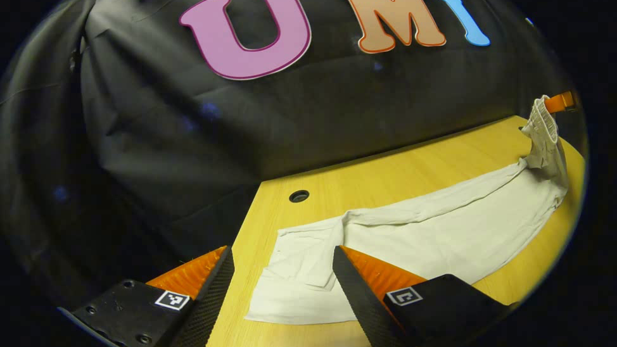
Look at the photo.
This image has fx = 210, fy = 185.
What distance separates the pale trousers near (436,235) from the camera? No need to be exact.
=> The camera is 251 millimetres from the pale trousers near (436,235).
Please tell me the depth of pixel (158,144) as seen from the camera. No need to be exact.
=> Roughly 440 millimetres from the viewpoint.
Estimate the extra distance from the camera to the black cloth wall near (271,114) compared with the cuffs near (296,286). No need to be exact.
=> Something like 228 millimetres.
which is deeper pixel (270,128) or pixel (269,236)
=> That's pixel (270,128).
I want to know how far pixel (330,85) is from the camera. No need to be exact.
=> 445 millimetres.
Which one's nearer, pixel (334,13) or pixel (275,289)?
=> That would be pixel (275,289).
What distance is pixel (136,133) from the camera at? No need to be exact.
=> Approximately 400 millimetres.
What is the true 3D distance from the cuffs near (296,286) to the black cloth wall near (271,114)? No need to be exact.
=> 423 millimetres
